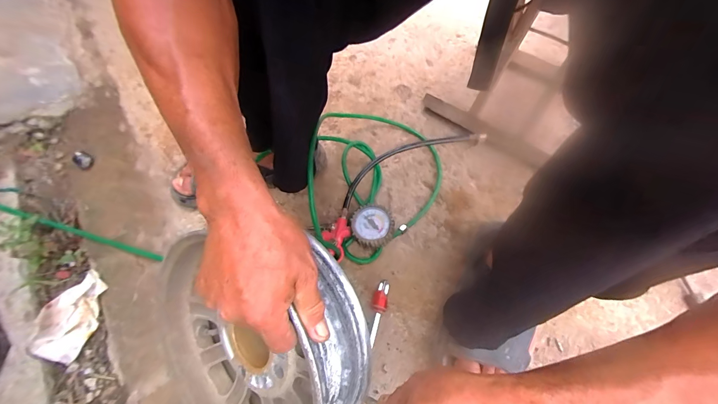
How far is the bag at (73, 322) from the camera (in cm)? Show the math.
Endpoints: (96, 271), (36, 357)
Physical size: about 17.1 cm
Size in pixels = sqrt((96 - 36)^2 + (357 - 271)^2) = 105 px
Focal length: about 320 px
Depth = focal length * physical size / size in pixels = 320 * 17.1 / 105 = 52.1 cm
